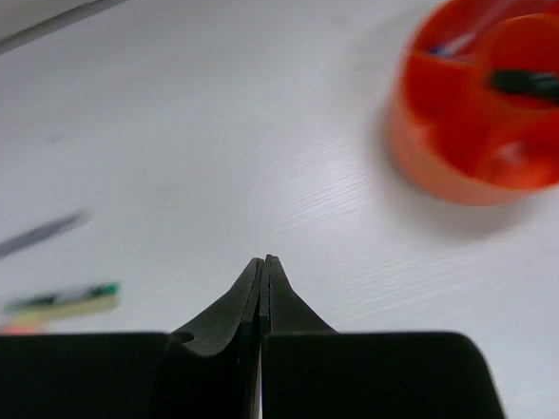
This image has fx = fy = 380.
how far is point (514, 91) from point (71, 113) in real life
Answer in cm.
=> About 39.9 centimetres.
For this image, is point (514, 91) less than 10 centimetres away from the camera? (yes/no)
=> No.
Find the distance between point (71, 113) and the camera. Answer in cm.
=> About 39.3 centimetres.
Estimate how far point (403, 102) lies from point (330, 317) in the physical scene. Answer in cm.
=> About 18.9 centimetres.
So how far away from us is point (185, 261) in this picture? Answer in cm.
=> About 35.4 centimetres.
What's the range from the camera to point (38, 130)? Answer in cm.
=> About 39.5 centimetres.
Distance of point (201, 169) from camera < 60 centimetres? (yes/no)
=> Yes.
